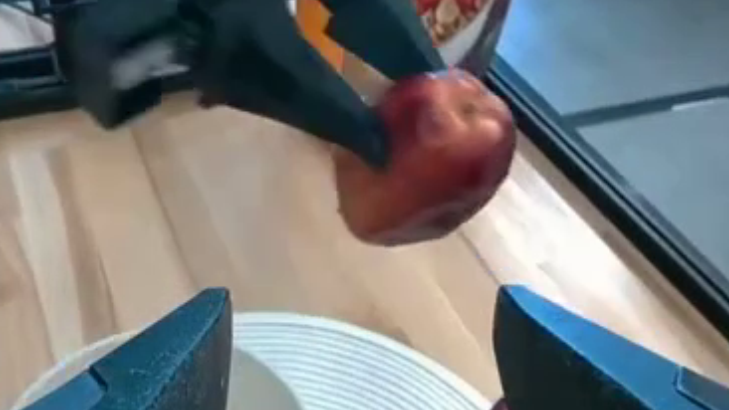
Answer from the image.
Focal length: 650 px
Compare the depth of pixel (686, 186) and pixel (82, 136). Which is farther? It would be pixel (686, 186).
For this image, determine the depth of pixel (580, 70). It's about 8.0 feet away.
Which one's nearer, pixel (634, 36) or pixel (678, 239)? The closer one is pixel (678, 239).
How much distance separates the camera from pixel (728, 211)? I'd say 6.6 feet.
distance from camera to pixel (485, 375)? Maybe 1.4 feet.
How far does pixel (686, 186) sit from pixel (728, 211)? roughly 0.4 feet
